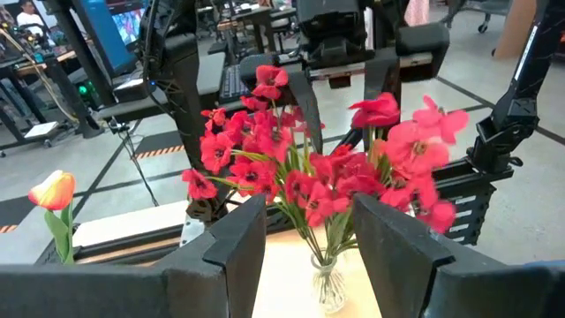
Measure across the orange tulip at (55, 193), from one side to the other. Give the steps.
Physical size ≈ 3.6 cm
Edges: (46, 180), (66, 207)
Size in the image = √((66 - 46)² + (207 - 180)²) = 34 px
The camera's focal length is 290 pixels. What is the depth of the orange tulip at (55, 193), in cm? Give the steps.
Depth = focal length × physical size / size in the image = 290 × 3.6 / 34 = 30.7 cm
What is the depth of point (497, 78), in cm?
292.4
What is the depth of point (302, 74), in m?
0.261
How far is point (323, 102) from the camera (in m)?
3.349
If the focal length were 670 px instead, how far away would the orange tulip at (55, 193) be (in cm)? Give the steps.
Depth = focal length × physical size / size in the image = 670 × 3.6 / 34 = 70.9 cm
